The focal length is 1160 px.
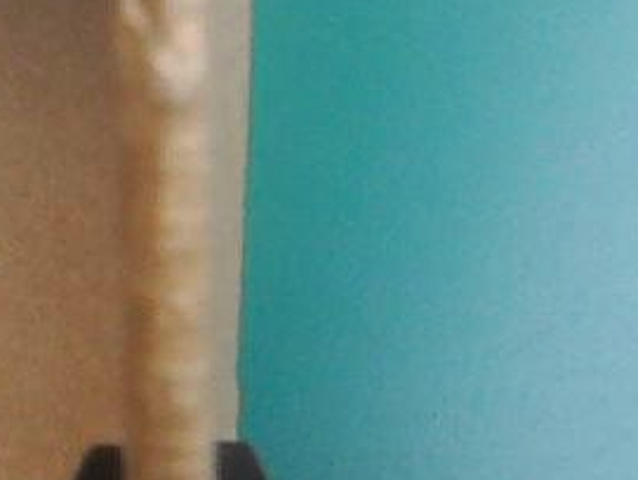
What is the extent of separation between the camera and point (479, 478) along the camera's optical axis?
41.4cm

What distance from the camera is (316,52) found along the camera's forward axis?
0.508 m

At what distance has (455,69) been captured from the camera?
49.1 centimetres

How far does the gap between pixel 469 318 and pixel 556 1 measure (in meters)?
0.145

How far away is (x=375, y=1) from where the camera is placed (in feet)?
1.687

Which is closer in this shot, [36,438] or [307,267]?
[36,438]

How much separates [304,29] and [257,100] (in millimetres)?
40

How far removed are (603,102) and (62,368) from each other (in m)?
0.342

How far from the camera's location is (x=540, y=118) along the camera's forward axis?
0.473 m

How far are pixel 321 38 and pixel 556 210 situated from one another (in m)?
0.129

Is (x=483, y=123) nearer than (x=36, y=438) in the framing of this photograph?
No

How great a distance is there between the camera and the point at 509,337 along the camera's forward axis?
43.5cm

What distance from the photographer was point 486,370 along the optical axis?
431 mm

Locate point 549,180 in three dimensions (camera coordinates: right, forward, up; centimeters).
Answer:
(8.6, 46.0, 2.3)

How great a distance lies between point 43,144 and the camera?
0.166 metres

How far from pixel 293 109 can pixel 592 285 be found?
0.466ft

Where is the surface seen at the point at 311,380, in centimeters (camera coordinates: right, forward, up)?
(-0.3, 44.0, -5.2)

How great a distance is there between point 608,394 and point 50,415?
28.4cm

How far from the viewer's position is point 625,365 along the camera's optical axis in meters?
0.423

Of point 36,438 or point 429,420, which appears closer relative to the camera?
point 36,438

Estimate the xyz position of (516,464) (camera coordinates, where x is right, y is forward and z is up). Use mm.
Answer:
(66, 414, -77)
